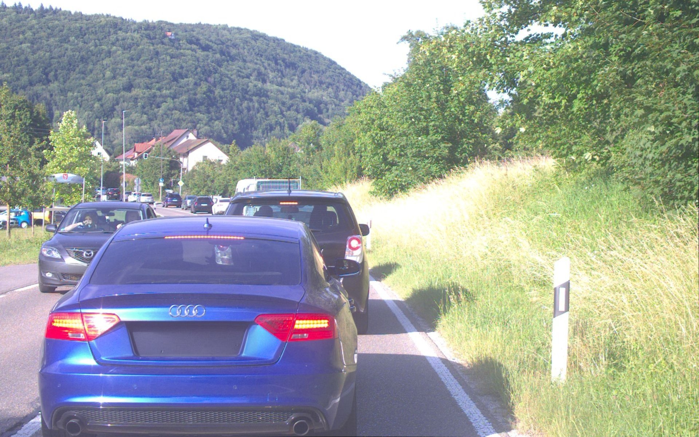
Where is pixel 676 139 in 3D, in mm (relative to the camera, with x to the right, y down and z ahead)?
(5447, -1229, 20637)

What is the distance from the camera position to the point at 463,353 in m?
12.7

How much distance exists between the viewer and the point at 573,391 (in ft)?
29.6

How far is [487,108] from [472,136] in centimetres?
144

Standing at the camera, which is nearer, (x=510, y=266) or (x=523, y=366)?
(x=523, y=366)

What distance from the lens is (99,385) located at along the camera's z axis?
21.2ft

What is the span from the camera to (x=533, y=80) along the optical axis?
23.3 meters

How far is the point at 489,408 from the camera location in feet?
30.4

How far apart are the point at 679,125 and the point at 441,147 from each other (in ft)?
122

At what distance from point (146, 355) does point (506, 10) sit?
2131 centimetres

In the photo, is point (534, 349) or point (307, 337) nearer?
point (307, 337)

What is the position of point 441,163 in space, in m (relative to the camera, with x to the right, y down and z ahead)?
(4.34, -2.32, 57.49)

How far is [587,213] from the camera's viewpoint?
21829 millimetres

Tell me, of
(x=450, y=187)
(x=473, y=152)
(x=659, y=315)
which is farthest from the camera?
(x=473, y=152)

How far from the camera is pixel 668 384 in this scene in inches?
353

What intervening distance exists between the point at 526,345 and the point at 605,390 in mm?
2671

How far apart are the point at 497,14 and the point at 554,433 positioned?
19.7 m

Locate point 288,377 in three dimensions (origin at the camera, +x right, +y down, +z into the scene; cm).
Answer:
(-30, 84, 644)

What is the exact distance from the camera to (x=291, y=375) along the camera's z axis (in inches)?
253

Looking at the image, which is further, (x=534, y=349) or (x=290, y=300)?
(x=534, y=349)

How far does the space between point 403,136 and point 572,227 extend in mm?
39413

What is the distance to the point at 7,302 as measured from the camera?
17.8 metres

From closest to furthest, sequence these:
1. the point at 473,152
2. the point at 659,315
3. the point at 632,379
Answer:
the point at 632,379, the point at 659,315, the point at 473,152
